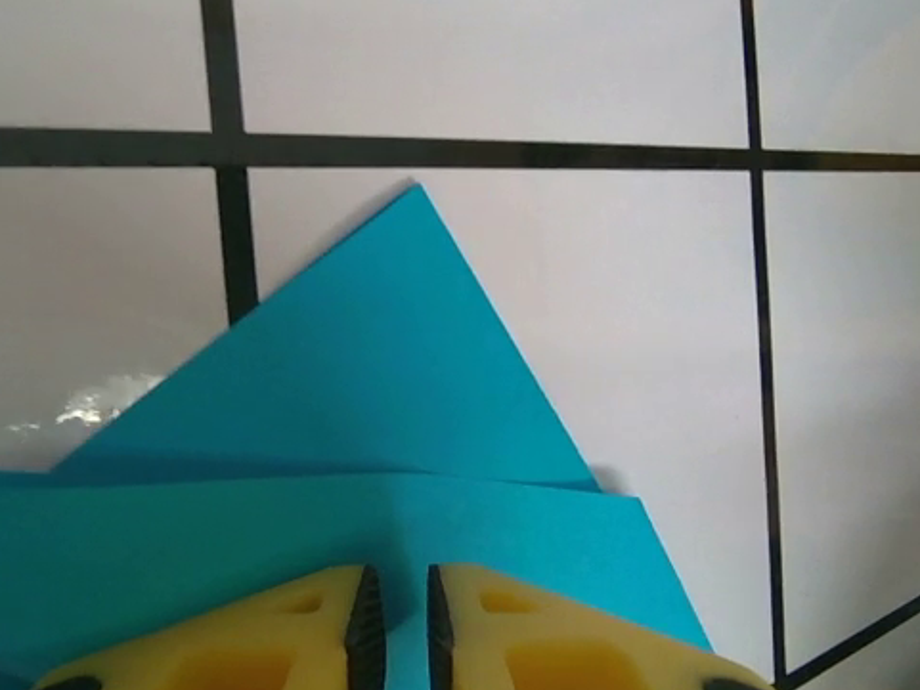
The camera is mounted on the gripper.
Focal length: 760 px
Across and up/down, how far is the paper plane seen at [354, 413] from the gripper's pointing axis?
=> The gripper should go 0.6 cm to the left and 2.1 cm up.
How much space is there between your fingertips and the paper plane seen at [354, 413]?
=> Distance is 2.4 cm.
